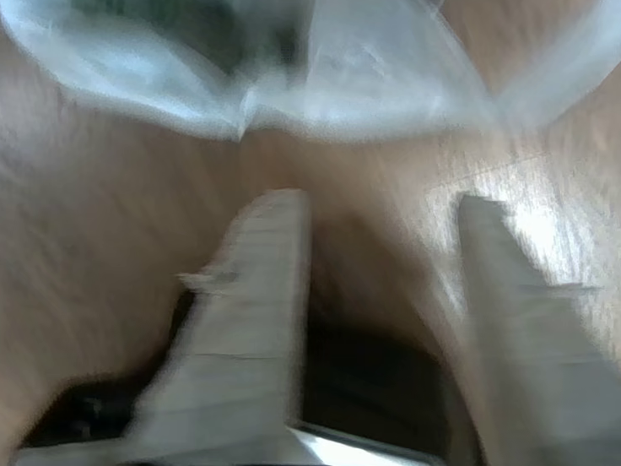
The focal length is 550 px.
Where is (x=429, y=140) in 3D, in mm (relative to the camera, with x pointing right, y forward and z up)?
(116, 532, 90)

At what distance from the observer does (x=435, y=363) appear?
66.1cm

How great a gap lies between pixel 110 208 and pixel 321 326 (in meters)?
0.28

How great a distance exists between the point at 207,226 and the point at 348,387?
9.19 inches

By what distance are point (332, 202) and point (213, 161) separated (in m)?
0.13

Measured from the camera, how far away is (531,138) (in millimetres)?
521

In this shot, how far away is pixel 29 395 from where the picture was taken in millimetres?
813

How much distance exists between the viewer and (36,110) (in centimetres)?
56.7

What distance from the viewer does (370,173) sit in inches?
21.91

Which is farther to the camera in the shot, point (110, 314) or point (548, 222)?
point (110, 314)

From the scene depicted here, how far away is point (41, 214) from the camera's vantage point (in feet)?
2.07

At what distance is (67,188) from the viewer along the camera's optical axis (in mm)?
611

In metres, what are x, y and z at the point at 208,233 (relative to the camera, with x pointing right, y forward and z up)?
(-0.114, 0.620, -0.001)

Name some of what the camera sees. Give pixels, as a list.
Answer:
- trash bag (297, 60)

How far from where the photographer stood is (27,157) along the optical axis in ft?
1.96

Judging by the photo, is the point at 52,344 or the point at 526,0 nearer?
the point at 526,0

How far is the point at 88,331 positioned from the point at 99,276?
0.10 m
